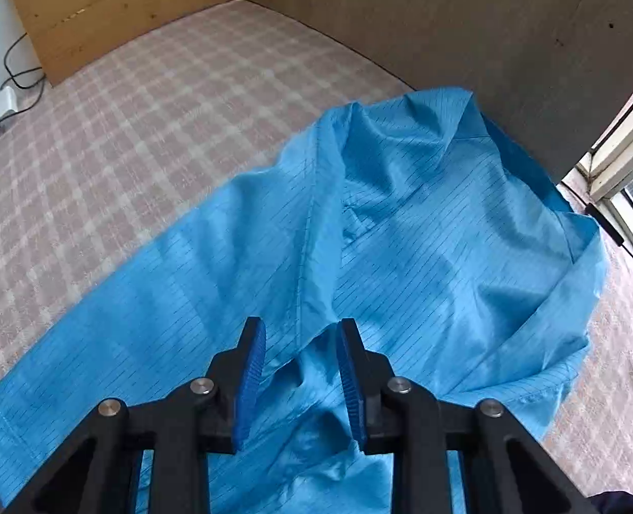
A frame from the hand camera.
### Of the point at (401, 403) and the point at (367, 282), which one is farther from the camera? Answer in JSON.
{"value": "point at (367, 282)"}

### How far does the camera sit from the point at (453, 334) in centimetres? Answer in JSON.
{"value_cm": 15.9}

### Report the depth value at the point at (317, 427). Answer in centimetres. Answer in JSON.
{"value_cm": 13.1}

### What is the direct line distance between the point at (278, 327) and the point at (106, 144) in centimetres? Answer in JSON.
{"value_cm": 20.2}

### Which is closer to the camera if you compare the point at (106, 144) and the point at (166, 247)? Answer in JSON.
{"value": "point at (166, 247)"}

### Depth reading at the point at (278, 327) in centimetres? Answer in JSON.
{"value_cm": 13.8}

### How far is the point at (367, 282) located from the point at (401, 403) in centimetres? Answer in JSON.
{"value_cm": 9.8}

